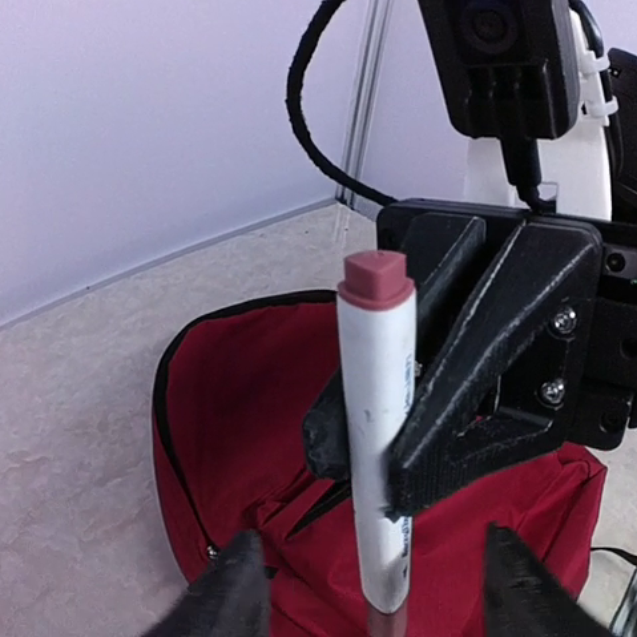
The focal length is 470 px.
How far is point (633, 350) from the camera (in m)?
0.12
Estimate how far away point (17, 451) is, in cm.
36.0
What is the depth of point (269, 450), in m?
0.37
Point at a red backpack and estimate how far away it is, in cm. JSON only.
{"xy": [244, 371], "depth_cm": 41.1}
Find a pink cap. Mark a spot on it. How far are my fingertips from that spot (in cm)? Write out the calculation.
Where the fingertips would meet: pixel (373, 551), depth ≈ 9.4 cm
Pink cap: pixel (377, 285), depth ≈ 7.1 cm
Ahead = object depth - fingertip depth = 7.1 - 9.4 = -2.3 cm
Right of the fingertips ≈ 0.0 cm
Down from the fingertips ≈ -5.6 cm
Total distance = sqrt(ahead^2 + right^2 + down^2) = sqrt((-2.3)^2 + 0.0^2 + (-5.6)^2) = 6.1 cm
